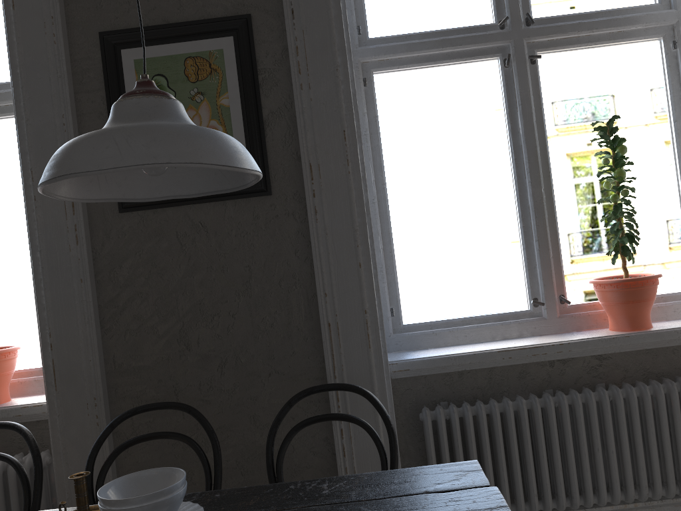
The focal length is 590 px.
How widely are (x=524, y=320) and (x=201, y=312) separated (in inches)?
49.1

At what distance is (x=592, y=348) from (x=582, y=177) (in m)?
4.19

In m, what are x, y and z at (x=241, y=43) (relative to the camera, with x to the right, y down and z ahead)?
(-0.42, -0.71, 1.98)

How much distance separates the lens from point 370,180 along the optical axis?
7.76ft

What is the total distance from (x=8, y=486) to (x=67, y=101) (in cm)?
140

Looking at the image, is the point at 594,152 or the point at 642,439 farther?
the point at 594,152

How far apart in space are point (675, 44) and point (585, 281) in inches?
152

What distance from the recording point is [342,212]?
6.45 feet

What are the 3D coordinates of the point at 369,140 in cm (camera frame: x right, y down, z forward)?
(1, -46, 237)

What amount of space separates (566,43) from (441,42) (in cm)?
51

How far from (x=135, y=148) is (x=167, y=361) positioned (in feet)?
4.13

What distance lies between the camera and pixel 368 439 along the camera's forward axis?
1956 mm

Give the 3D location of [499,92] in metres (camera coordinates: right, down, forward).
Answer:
(1.35, -1.65, 5.96)

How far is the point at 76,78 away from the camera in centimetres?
201

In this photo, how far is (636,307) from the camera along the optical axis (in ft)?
7.11

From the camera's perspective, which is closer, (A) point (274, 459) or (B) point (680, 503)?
(A) point (274, 459)

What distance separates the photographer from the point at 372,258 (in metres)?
1.99

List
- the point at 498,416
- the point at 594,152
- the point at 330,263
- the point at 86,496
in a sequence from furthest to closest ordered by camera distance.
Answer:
the point at 594,152 → the point at 498,416 → the point at 330,263 → the point at 86,496

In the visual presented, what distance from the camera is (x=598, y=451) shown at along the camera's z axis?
2.09 m

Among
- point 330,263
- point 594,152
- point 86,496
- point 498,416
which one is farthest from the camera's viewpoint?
point 594,152

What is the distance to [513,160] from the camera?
2.39 metres

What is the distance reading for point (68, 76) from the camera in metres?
1.98
